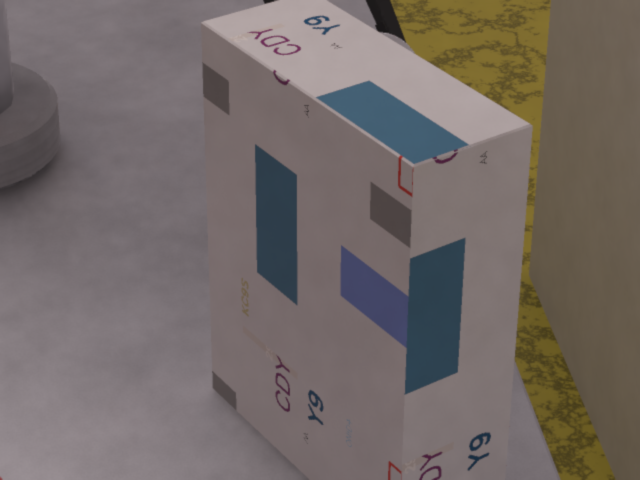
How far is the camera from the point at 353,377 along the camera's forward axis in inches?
30.61

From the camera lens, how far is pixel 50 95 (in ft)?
3.60

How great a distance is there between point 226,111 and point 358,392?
139 millimetres

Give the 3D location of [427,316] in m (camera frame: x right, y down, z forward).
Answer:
(0.044, 0.031, 0.731)

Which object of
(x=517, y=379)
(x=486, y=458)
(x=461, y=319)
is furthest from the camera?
(x=517, y=379)

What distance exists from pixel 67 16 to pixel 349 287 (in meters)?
0.58

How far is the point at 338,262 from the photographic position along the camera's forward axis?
75.8 cm

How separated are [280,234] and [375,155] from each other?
0.326 ft

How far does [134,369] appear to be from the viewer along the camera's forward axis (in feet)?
3.01

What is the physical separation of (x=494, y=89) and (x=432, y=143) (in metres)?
1.91

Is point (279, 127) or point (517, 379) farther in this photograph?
point (517, 379)

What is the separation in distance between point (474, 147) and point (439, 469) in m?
0.16

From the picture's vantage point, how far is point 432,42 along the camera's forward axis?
8.921 feet

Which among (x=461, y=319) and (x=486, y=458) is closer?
(x=461, y=319)

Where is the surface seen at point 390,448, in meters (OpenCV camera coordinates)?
(0.030, 0.089, 0.769)

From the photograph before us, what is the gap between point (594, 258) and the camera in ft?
6.14

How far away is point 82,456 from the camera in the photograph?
2.815 feet

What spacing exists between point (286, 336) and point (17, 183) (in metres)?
0.32

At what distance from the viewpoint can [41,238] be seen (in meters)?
1.02

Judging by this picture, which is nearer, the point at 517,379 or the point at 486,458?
the point at 486,458

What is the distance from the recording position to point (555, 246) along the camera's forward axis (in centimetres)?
203.4

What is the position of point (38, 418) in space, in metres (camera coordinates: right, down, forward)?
(-0.139, 0.088, 0.883)

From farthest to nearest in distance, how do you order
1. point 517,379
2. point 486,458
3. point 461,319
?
1. point 517,379
2. point 486,458
3. point 461,319
